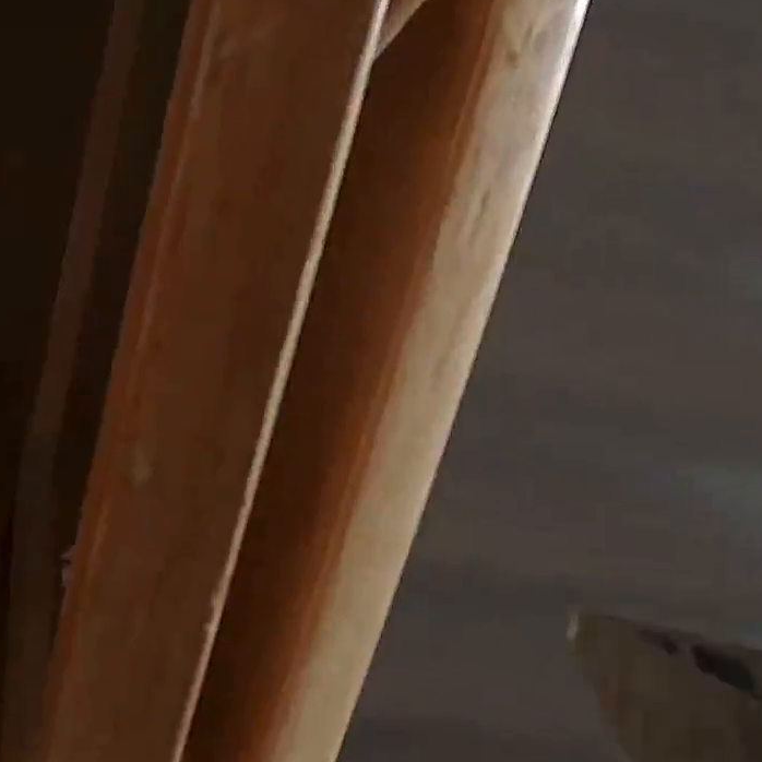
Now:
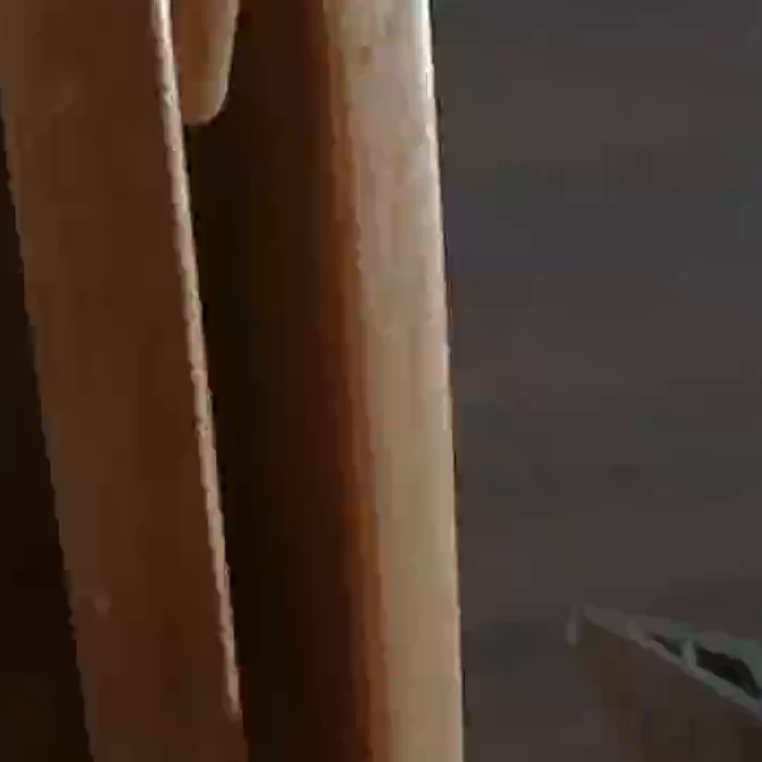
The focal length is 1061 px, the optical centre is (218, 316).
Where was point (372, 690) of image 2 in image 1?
[312, 602]
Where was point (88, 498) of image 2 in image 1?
[163, 376]
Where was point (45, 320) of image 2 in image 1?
[182, 212]
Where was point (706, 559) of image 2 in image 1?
[555, 559]
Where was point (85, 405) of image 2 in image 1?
[191, 297]
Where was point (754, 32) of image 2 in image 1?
out of view
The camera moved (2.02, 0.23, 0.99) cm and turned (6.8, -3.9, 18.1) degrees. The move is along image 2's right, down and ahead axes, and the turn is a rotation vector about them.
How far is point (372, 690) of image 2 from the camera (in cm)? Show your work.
Same point in image 1: (312, 602)
Lens distortion: small
Corrected for the turn = (312, 602) rotated by (-6.8, 3.9, -18.1) degrees = (498, 686)
Shift in x = 498 - 372 = 126 px
Pixels from centre = 498 - 218 = 280 px
Depth = (focal length × move right - pixels from centre × move ahead) / shift = (1061 × 2.02 - 280 × 0.99) / 126 = (2143.22 - 277.2) / 126 = 1866.02 / 126 = 14.8 cm
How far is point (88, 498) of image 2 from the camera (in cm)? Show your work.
Same point in image 1: (163, 376)
Lens distortion: small
Corrected for the turn = (163, 376) rotated by (-6.8, 3.9, -18.1) degrees = (275, 505)
Shift in x = 275 - 88 = 187 px
Pixels from centre = 275 - 218 = 57 px
Depth = (focal length × move right - pixels from centre × move ahead) / shift = (1061 × 2.02 - 57 × 0.99) / 187 = (2143.22 - 56.43) / 187 = 2086.79 / 187 = 11.2 cm
